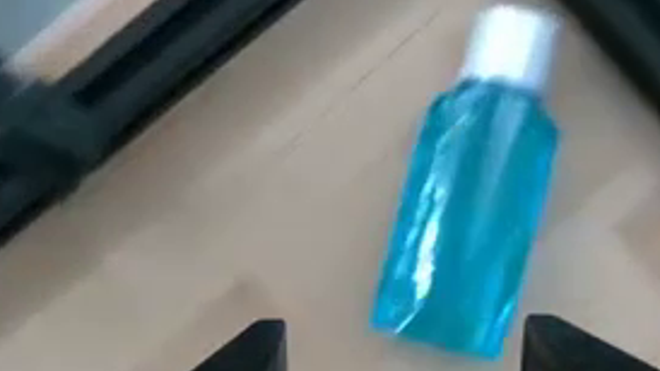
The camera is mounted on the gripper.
<question>How wide does the hand have to open to take the white cap near (x=511, y=37)? [centimeters] Just the number.</question>
<answer>2.3</answer>
<question>What's your best estimate of how long the blue bottle near (x=475, y=191) is? [centimeters] Just the number.</question>
<answer>9.1</answer>
<question>Tell me the width of the blue bottle near (x=475, y=191) in the real world. [centimeters] Just the number.</question>
<answer>3.7</answer>
<question>Estimate the camera's range to the blue bottle near (x=475, y=191). [centimeters] Just the number.</question>
<answer>20.5</answer>
